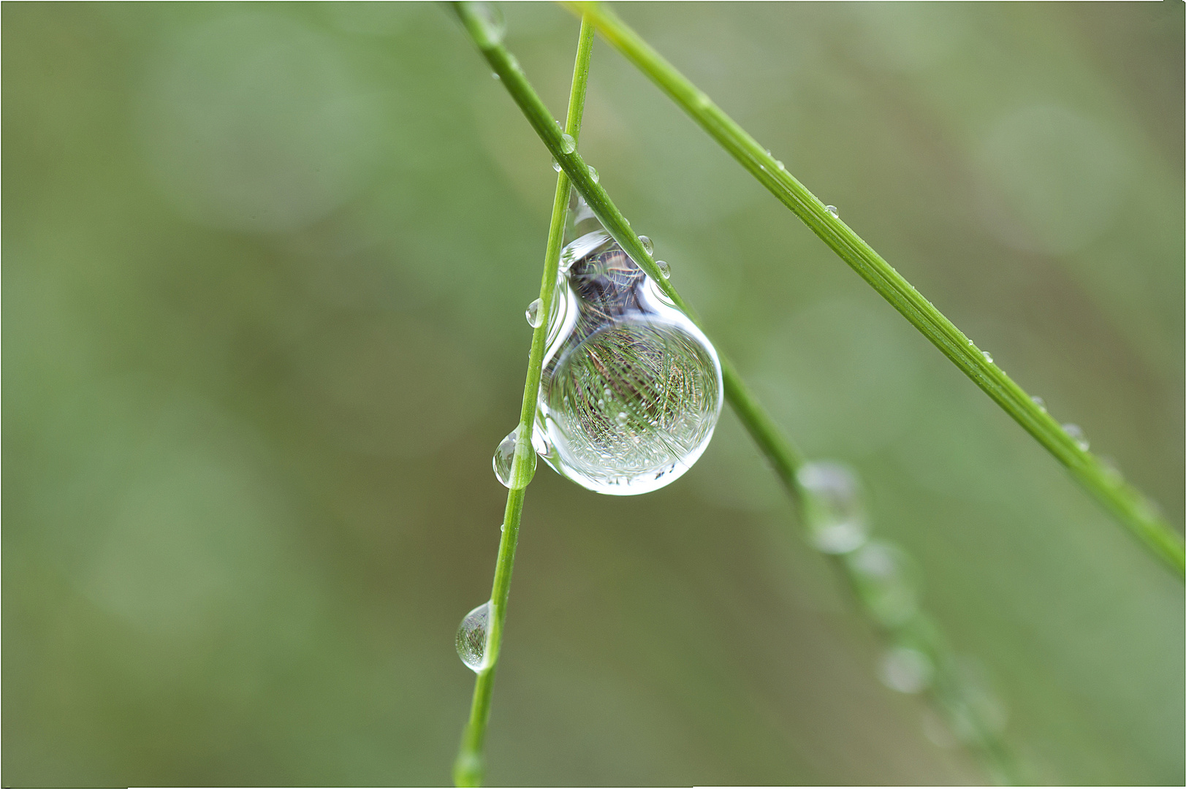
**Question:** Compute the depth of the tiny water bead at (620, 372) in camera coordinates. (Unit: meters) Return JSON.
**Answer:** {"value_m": 0.022}

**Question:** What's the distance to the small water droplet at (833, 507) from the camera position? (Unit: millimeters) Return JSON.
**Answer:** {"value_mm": 23}

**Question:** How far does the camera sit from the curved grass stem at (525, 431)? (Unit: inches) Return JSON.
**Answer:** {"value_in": 0.7}

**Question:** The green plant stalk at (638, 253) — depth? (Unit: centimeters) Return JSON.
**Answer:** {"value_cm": 1.7}

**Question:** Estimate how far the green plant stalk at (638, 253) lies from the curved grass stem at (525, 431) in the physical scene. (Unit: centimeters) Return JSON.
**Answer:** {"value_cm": 0.4}

